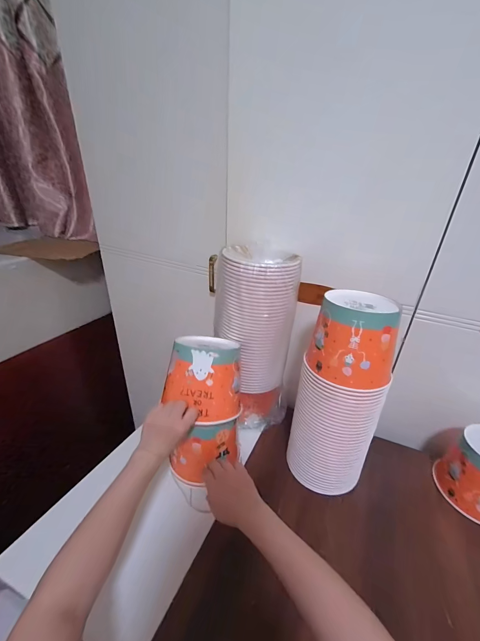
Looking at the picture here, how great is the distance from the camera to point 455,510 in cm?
53.9

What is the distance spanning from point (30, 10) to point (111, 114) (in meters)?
0.442

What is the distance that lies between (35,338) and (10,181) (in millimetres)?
787

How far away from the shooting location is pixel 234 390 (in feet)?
1.777

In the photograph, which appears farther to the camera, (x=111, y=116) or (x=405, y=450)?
(x=111, y=116)

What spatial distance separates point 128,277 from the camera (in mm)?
1045

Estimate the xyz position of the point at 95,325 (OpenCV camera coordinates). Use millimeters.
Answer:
(-525, 24, 1079)

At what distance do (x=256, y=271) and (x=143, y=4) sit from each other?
872 mm

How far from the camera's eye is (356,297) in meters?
0.504

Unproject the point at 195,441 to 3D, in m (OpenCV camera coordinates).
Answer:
(-0.083, 0.234, 0.540)

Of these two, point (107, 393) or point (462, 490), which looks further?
point (107, 393)

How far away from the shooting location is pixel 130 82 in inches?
34.84

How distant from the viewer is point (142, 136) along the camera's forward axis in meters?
0.958

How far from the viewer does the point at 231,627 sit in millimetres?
395

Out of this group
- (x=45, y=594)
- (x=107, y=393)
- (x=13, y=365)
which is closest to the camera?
(x=45, y=594)

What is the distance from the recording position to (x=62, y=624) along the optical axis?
0.289 meters

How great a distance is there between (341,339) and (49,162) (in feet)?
4.079

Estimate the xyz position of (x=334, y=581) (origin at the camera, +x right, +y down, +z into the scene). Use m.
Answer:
(0.116, 0.318, 0.321)

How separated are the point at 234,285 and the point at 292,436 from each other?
0.364 metres

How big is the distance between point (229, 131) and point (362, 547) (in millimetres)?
868

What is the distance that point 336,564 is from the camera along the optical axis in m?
0.463

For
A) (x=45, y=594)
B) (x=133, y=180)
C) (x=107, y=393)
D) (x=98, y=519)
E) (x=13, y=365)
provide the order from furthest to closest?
(x=107, y=393) → (x=133, y=180) → (x=13, y=365) → (x=98, y=519) → (x=45, y=594)

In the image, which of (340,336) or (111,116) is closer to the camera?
(340,336)
